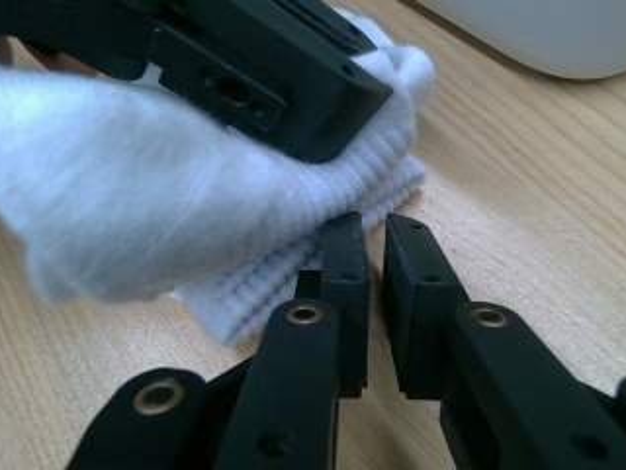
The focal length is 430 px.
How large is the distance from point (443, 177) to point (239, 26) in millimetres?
74

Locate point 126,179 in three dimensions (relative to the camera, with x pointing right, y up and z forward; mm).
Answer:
(-31, 9, 74)

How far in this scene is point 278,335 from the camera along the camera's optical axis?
6.6cm

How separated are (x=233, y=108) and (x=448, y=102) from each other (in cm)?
8.2

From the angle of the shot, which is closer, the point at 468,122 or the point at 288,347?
the point at 288,347

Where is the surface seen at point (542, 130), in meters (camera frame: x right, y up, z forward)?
(0.072, 0.033, 0.128)

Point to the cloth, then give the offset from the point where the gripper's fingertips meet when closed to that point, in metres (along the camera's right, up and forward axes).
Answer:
(120, 196), offset (-0.048, 0.013, -0.038)

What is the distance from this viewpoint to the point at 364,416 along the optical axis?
0.10 meters

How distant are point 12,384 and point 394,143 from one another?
0.378 ft

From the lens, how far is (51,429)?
10.7 centimetres

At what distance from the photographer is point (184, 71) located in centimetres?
8.0

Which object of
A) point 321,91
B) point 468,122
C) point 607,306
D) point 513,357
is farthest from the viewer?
point 468,122

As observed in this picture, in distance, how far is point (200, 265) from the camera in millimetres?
86

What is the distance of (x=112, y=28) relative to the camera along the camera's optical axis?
0.07 meters

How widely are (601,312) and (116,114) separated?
0.12 meters

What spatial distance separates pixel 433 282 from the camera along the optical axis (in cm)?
7.3

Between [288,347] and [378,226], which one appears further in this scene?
[378,226]

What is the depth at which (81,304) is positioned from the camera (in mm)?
121
